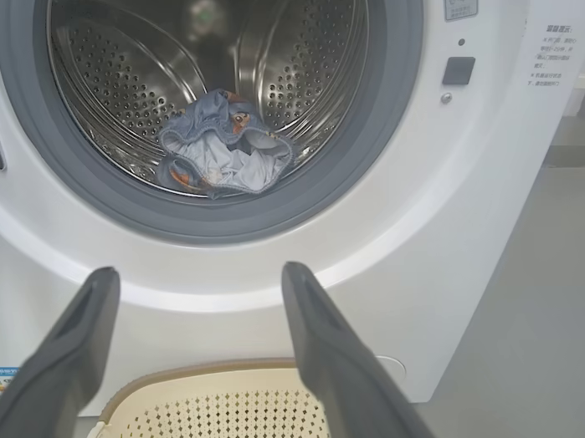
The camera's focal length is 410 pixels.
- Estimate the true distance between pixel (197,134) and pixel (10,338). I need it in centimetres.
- About 30.9 centimeters apart.
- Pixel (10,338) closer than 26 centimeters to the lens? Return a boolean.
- False
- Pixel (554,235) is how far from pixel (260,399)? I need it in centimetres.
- Estimated: 83.0 centimeters.
